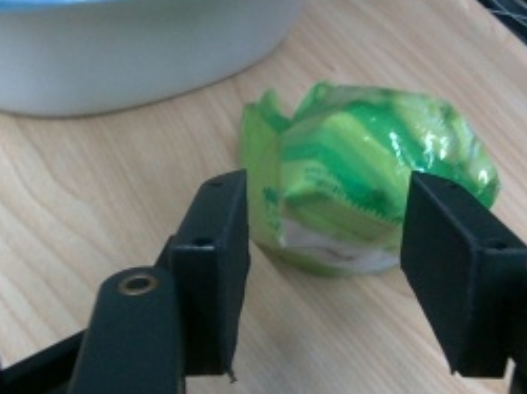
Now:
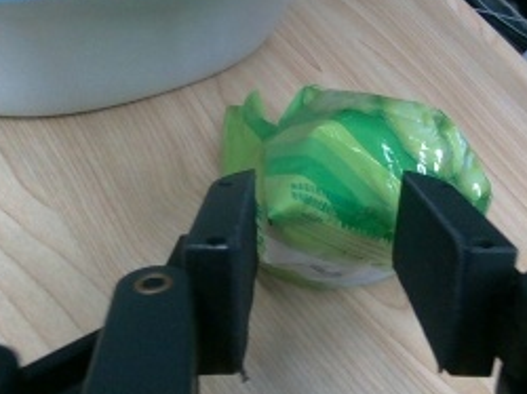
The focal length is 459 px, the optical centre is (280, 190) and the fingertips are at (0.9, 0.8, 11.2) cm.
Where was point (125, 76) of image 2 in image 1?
[149, 77]
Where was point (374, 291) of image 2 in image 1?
[387, 279]
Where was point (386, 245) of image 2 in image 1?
[395, 228]
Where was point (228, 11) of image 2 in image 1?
[245, 14]
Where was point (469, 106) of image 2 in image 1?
[481, 103]
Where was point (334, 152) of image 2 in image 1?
[344, 141]
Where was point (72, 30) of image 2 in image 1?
[102, 34]
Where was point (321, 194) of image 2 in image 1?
[332, 178]
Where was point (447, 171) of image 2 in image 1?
[454, 159]
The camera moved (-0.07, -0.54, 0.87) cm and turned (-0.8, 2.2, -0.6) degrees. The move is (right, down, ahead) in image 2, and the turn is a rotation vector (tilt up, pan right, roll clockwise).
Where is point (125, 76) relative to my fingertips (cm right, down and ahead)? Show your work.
Same point in image 1: (149, 77)
Lens distortion: small
Without the rotation = (149, 77) rotated by (0.8, -2.2, 0.6) degrees = (130, 67)
Parallax in y = 67 - 76 = -9 px, too small to triangulate
Depth ≈ 16.7 cm
Right of the camera = (x - centre x) × depth / focal length = (125 - 280) × 16.7 / 459 = -5.6 cm
Down from the camera = (y - centre y) × depth / focal length = (76 - 190) × 16.7 / 459 = -4.1 cm
From the fingertips = (right, down, depth) - fingertips = (-5.6, -4.1, 16.7) - (0.9, 0.8, 11.2) = (-6.5, -4.9, 5.5) cm
Is that point where the fingertips would close? no
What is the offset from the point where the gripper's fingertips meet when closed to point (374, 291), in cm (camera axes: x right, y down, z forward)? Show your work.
Same point in image 1: (387, 279)
Lens distortion: small
Without the rotation = (387, 279) rotated by (0.8, -2.2, 0.6) degrees = (367, 273)
Parallax in y = 273 - 291 = -18 px
Pixels from centre = 273 - 190 = 83 px
Depth = (focal length × move down - pixels from centre × move ahead) / parallax = (459 × (-0.54) - 83 × 0.87) / (-18) = (-247.86 - 72.21) / (-18) = -320.07 / (-18) = 17.8 cm
Right of the camera = (x - centre x) × depth / focal length = (374 - 280) × 17.8 / 459 = 3.6 cm
Down from the camera = (y - centre y) × depth / focal length = (291 - 190) × 17.8 / 459 = 3.9 cm
From the fingertips = (right, down, depth) - fingertips = (3.6, 3.9, 17.8) - (0.9, 0.8, 11.2) = (2.7, 3.1, 6.6) cm
Is that point where the fingertips would close? no
